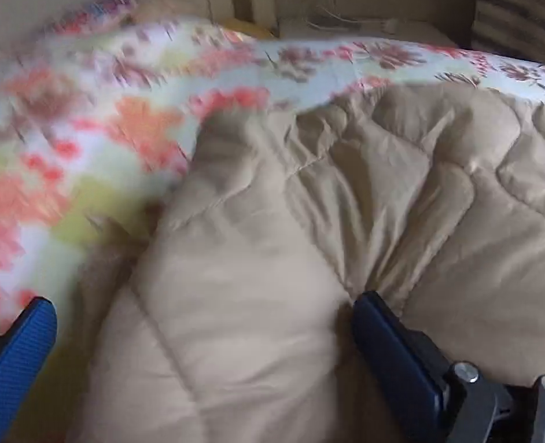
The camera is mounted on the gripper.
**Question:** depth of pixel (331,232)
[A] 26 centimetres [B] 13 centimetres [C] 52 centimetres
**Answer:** [B] 13 centimetres

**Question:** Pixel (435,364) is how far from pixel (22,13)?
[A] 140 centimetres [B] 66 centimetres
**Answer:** [A] 140 centimetres

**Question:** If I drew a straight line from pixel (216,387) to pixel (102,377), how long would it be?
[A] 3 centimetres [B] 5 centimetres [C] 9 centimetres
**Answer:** [A] 3 centimetres

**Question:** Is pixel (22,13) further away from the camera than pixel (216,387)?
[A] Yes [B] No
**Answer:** [A] Yes

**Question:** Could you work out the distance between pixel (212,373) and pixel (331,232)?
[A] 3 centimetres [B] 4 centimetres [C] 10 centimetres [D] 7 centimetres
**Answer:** [D] 7 centimetres

